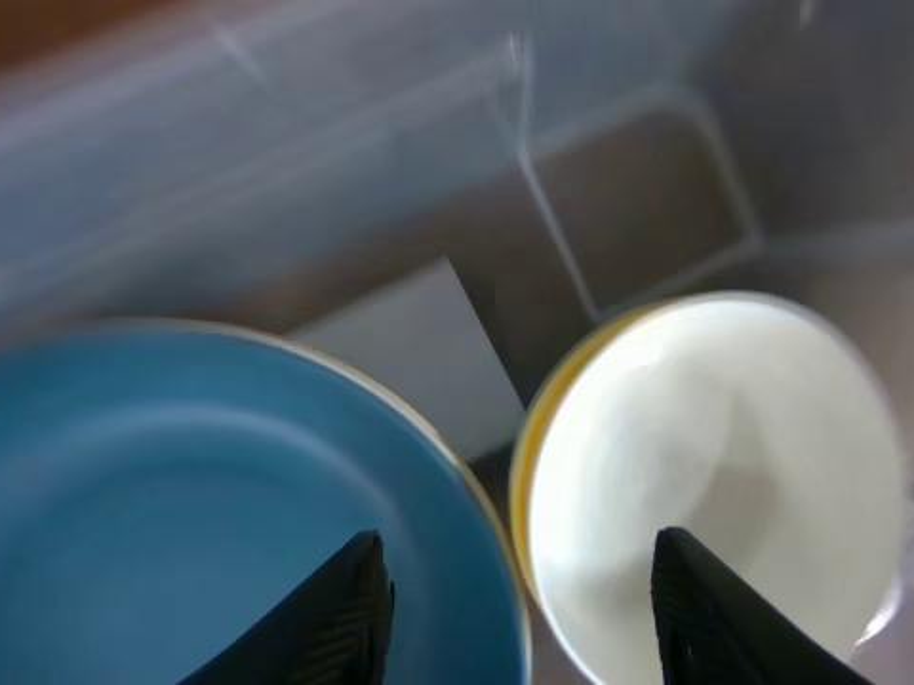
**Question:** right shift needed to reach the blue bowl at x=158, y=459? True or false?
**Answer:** False.

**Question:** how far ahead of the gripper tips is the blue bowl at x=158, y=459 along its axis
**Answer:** 89 mm.

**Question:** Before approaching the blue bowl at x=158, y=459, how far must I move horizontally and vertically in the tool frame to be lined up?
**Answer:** Left: 117 mm, down: 47 mm.

